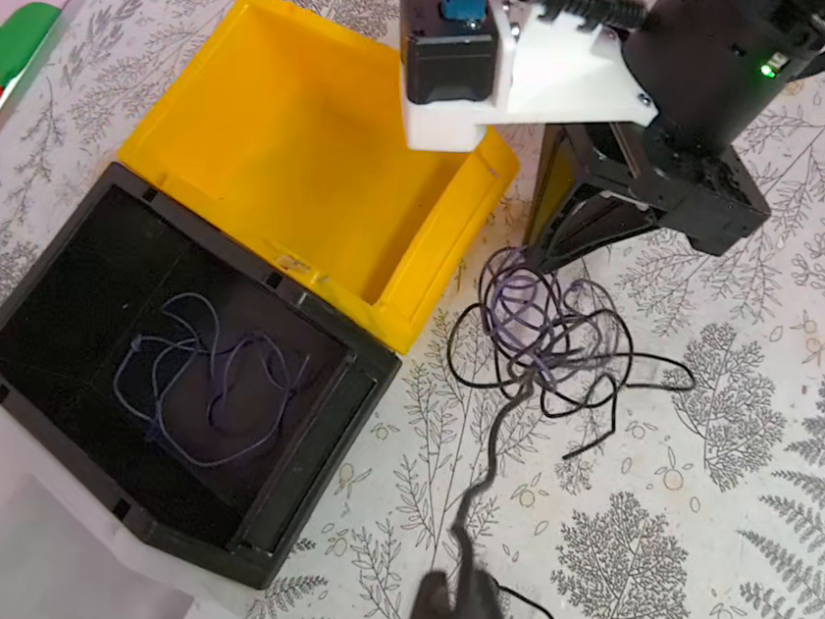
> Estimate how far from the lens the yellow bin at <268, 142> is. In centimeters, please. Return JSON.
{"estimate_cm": 42.0}
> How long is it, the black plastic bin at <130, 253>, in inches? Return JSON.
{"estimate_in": 7.2}
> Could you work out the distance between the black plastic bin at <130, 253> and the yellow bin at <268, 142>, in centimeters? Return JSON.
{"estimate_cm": 10.1}
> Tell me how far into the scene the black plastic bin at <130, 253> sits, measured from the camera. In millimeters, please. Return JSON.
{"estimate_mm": 375}
